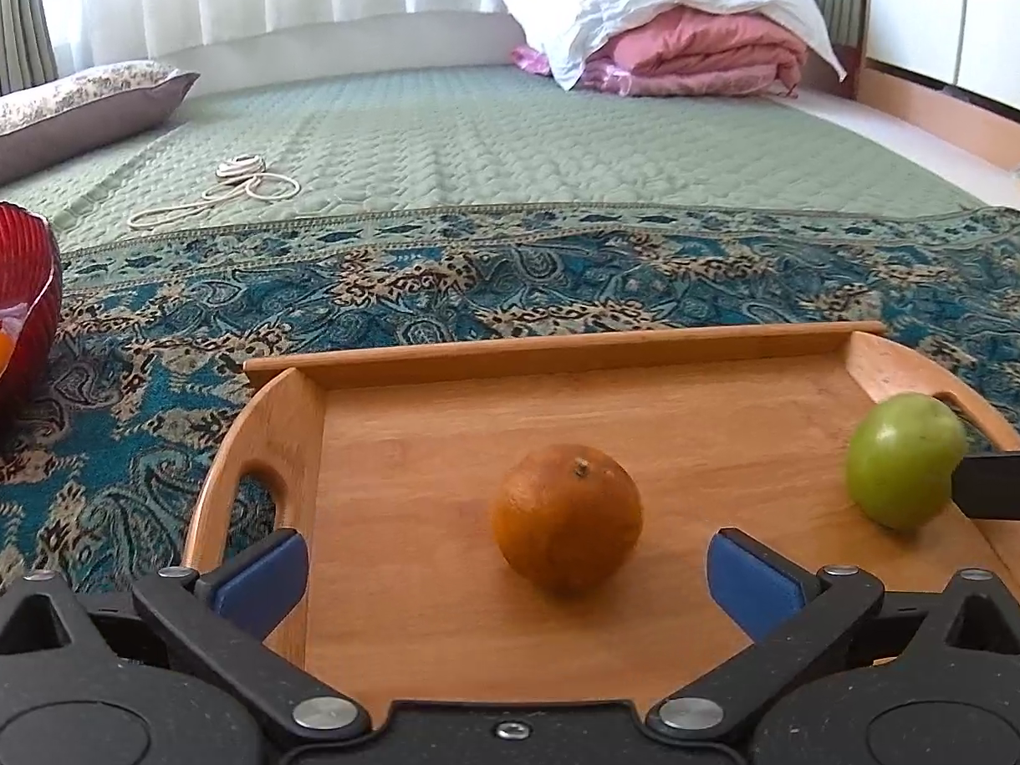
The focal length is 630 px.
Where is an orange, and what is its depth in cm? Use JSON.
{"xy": [566, 517], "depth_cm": 19.8}
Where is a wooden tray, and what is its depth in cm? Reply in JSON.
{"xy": [683, 357], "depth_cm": 33.6}
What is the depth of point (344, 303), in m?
0.404
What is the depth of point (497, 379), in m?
0.322
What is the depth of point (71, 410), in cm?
30.1
